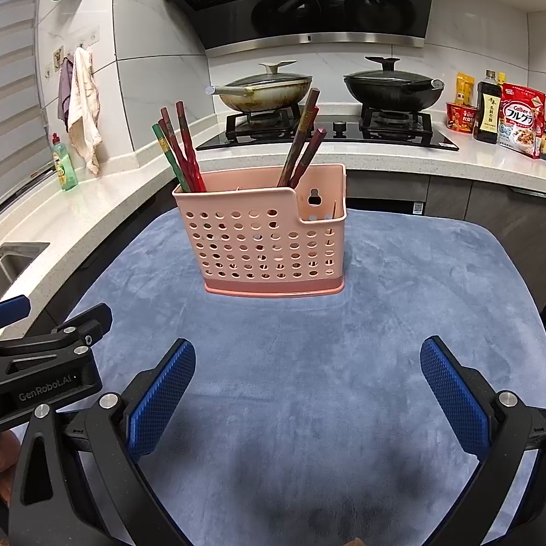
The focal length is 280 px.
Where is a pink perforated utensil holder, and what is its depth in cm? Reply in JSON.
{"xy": [260, 239], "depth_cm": 29.3}
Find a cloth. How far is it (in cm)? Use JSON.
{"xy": [85, 137], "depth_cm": 57.3}
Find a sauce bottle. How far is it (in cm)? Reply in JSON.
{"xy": [489, 90], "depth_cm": 64.0}
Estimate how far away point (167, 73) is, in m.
0.71
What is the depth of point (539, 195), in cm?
55.1
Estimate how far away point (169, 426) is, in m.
0.21
